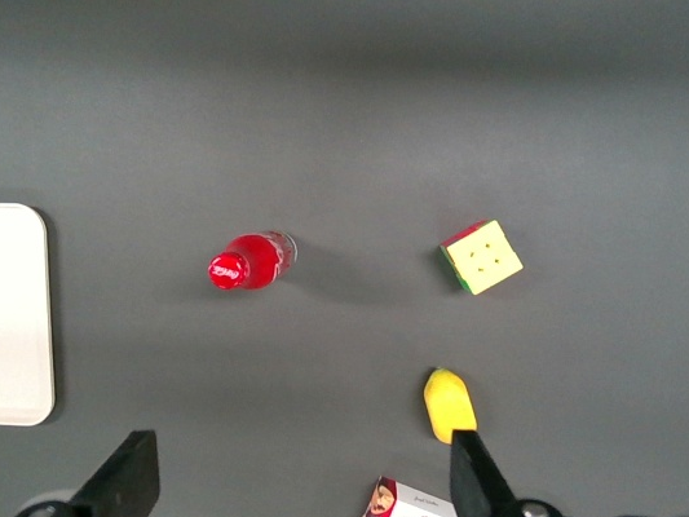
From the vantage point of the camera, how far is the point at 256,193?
1.832 feet

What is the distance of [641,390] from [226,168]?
0.526 meters

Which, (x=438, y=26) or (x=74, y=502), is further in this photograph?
(x=438, y=26)

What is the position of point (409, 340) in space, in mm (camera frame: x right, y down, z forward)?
(73, 93, 567)

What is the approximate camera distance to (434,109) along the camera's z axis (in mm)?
548

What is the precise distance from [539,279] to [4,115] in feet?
2.050

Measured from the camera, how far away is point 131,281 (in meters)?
0.567

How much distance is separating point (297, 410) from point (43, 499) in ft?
1.092

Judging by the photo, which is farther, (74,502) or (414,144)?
(414,144)

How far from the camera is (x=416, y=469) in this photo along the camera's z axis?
572 mm

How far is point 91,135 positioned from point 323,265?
0.301 meters

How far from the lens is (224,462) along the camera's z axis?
0.578 m

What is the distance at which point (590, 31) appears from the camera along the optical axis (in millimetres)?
530

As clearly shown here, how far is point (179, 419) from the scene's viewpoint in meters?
0.576

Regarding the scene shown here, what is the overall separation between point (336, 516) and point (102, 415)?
0.302 meters

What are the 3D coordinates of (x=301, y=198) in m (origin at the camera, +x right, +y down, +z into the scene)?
(-0.048, -0.067, 0.558)

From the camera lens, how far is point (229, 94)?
55.0cm

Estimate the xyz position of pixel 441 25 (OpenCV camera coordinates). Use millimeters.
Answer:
(102, -248, 533)

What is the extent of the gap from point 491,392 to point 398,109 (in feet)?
1.091

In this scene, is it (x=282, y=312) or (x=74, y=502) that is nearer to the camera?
(x=74, y=502)

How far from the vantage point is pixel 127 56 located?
544 millimetres
